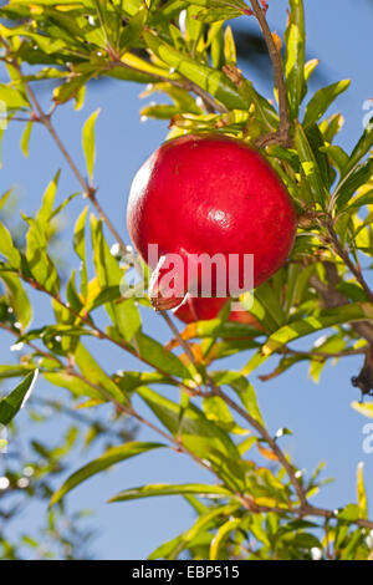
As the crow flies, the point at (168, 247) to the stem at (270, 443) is 211 mm.
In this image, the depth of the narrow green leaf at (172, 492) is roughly 604 mm.
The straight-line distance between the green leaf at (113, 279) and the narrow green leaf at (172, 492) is 126 mm.
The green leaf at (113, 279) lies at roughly 589 mm from the camera.
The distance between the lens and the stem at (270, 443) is 600 mm.
